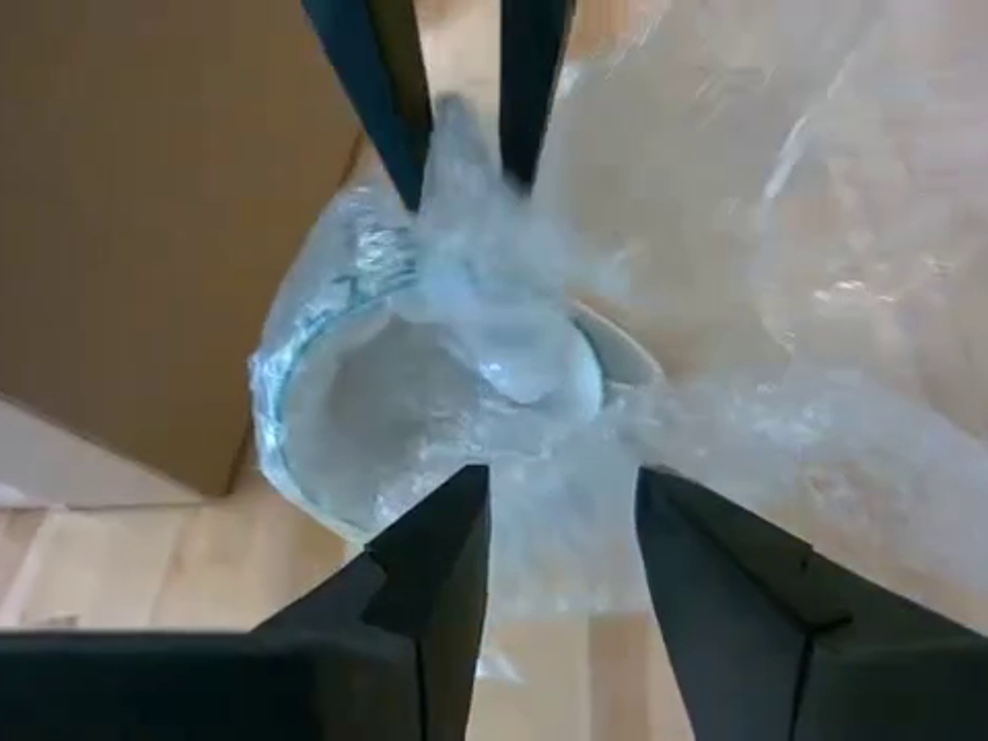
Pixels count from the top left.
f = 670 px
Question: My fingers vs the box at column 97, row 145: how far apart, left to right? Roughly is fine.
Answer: Best guess: 16 cm to the left.

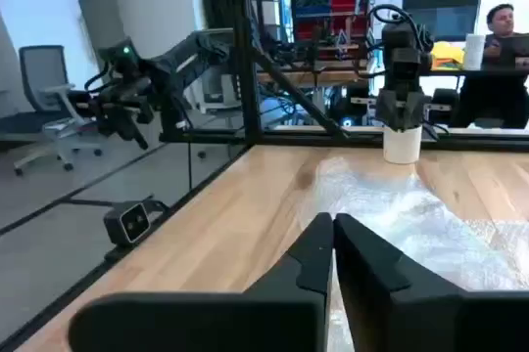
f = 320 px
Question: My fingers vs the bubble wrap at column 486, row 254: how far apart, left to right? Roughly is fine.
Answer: Best guess: 21 cm to the right.

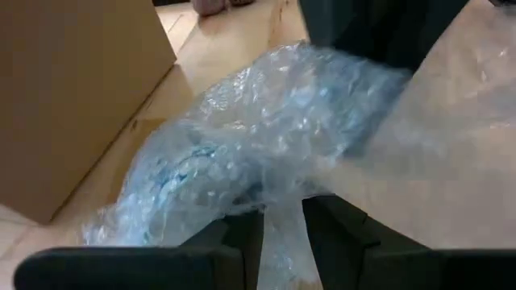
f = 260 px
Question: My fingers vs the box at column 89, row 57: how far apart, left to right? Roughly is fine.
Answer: Best guess: 16 cm to the left.

